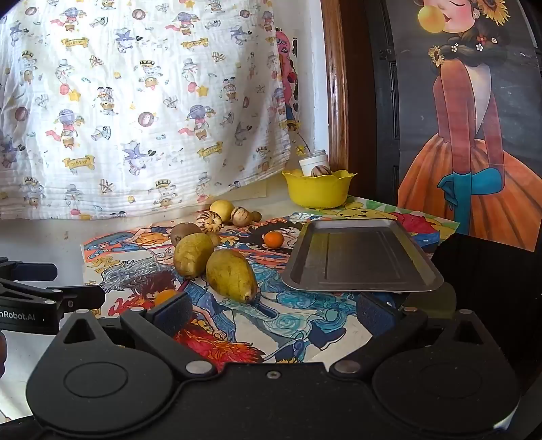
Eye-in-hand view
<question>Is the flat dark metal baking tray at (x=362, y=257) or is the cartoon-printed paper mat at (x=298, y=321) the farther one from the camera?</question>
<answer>The flat dark metal baking tray.</answer>
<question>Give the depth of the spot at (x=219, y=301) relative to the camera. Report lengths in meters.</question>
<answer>0.285 m.</answer>
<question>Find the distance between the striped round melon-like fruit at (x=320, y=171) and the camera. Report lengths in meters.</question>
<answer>0.633 m.</answer>
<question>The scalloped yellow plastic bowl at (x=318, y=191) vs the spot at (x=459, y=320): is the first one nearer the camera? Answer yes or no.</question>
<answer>No.</answer>
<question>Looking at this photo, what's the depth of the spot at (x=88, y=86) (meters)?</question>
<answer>0.355 m.</answer>
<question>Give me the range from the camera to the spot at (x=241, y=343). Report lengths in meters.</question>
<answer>0.219 m.</answer>
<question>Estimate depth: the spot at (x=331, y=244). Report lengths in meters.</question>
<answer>0.453 m.</answer>
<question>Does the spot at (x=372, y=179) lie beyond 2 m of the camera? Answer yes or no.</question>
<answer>No.</answer>
